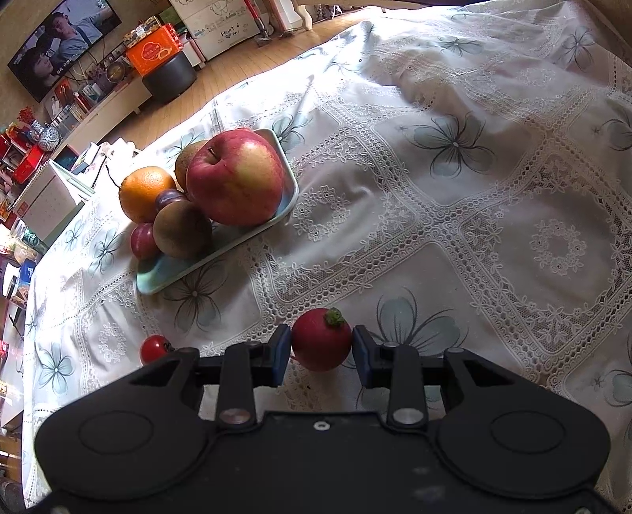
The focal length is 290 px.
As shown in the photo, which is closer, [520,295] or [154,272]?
[520,295]

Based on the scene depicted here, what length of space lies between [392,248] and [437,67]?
0.703 feet

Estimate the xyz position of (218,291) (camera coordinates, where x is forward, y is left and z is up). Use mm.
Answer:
(233, 87, -25)

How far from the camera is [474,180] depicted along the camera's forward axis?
20.4 centimetres

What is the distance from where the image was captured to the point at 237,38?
1.915 metres

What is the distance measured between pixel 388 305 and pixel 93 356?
0.317m

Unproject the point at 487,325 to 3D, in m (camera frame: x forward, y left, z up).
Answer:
(0.152, -0.097, -0.039)

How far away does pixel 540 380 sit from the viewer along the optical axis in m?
0.122

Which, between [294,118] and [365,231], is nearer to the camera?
[365,231]

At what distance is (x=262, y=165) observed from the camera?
19.4 cm

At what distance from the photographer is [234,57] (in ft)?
5.938

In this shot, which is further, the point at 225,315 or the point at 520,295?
the point at 225,315

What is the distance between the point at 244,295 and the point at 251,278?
0.049 ft

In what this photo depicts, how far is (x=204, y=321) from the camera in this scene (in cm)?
22.9

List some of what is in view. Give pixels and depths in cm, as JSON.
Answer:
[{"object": "green stub", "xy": [334, 318], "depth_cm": 12.8}]

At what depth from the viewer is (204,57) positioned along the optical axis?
1887mm

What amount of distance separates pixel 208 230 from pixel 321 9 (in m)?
2.315

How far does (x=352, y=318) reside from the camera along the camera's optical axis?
18.8 cm
